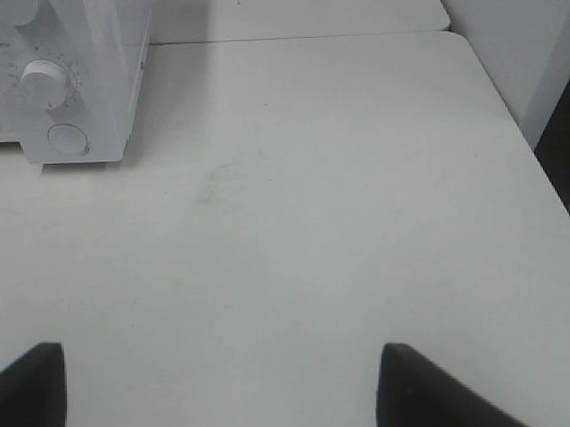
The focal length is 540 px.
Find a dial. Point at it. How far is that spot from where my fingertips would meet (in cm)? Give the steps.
Where the fingertips would meet: pixel (224, 379), depth ≈ 12.0 cm
Dial: pixel (46, 86), depth ≈ 44.1 cm
Forward = object depth - fingertip depth = 44.1 - 12.0 = 32.1 cm
Right of the fingertips ≈ -14.4 cm
Down from the fingertips ≈ -15.5 cm
Straight-line distance = sqrt(forward^2 + right^2 + down^2) = sqrt(32.1^2 + (-14.4)^2 + (-15.5)^2) = 38.4 cm
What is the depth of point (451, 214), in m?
0.475
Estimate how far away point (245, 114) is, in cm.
58.8
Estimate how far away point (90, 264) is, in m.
0.458
